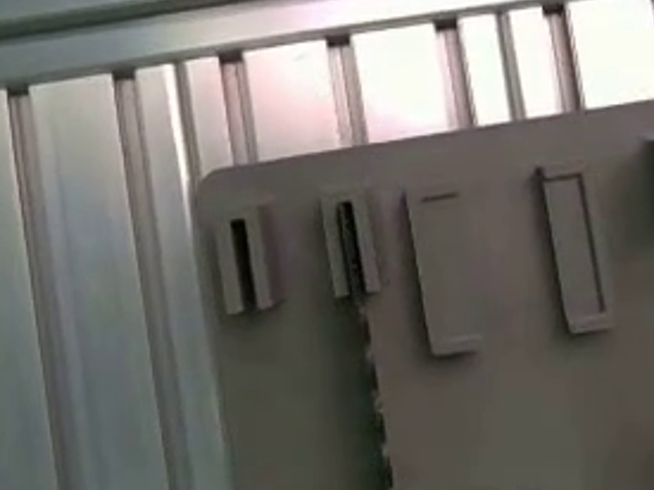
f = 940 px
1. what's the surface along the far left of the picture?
a slotted aluminium panel
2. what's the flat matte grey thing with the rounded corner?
a plate
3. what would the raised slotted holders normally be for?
They hold parts in place.
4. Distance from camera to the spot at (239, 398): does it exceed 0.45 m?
No.
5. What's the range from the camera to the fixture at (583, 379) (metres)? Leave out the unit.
0.330
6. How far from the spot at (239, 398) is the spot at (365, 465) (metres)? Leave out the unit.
0.050
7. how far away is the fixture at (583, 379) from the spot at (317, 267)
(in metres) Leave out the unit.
0.101
